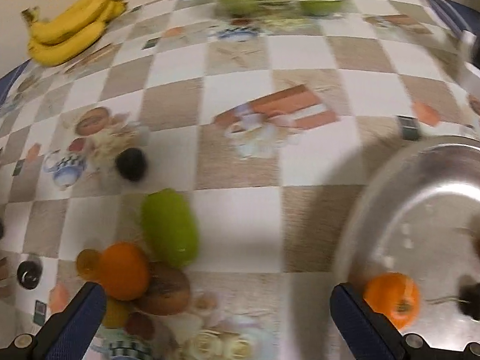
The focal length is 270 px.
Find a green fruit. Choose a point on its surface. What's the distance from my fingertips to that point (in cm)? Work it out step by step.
Where the fingertips would meet: at (218, 281), depth ≈ 12.9 cm
Green fruit: at (168, 222), depth ≈ 16.3 cm
Ahead = object depth - fingertip depth = 16.3 - 12.9 = 3.4 cm
Right of the fingertips ≈ -3.1 cm
Down from the fingertips ≈ -2.8 cm
Distance = sqrt(ahead^2 + right^2 + down^2) = sqrt(3.4^2 + (-3.1)^2 + (-2.8)^2) = 5.4 cm
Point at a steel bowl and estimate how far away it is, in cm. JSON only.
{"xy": [424, 220], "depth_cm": 14.7}
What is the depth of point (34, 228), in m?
0.237
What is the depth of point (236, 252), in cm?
17.9
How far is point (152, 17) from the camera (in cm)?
32.6
